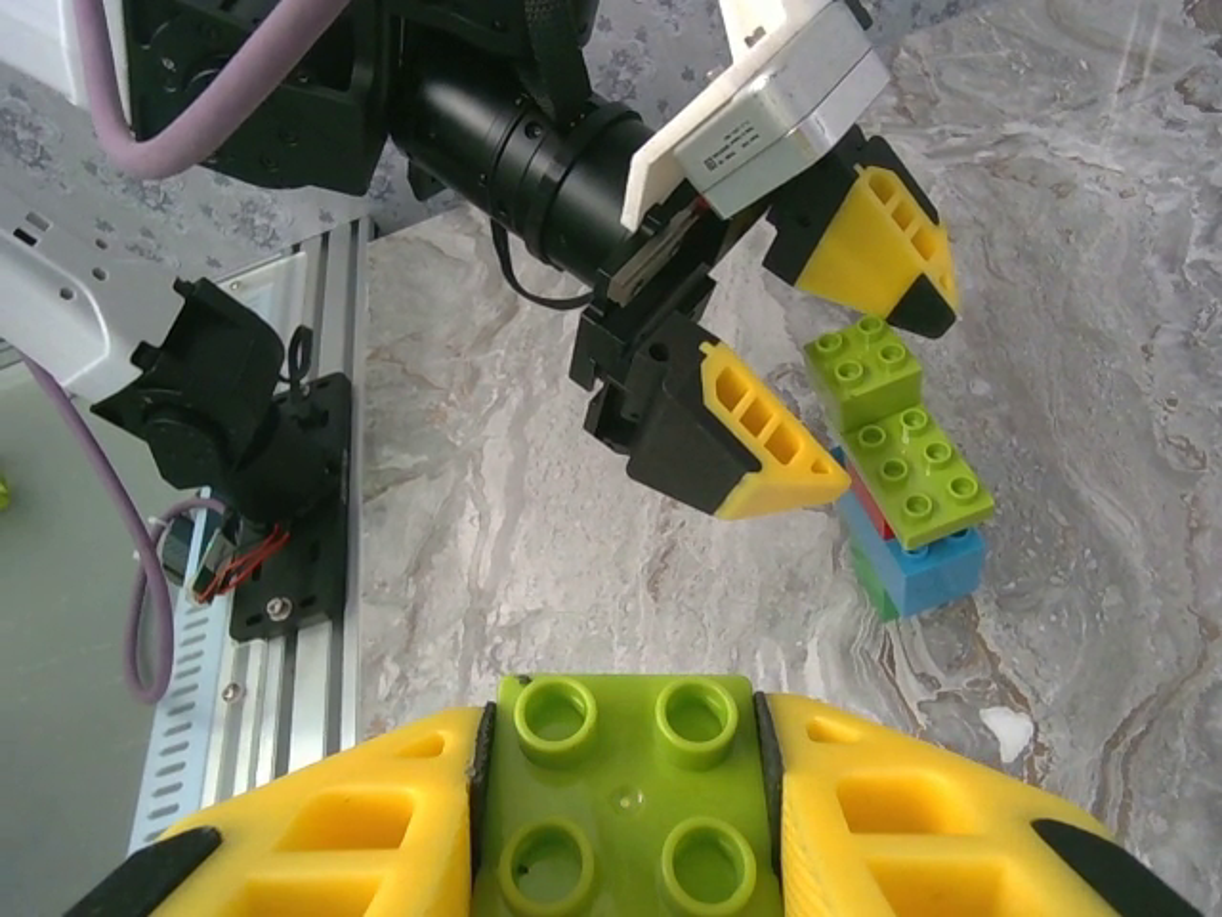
[INFO] estimated width of the small lime-green lego brick seen at (863, 371): 3.4 centimetres.
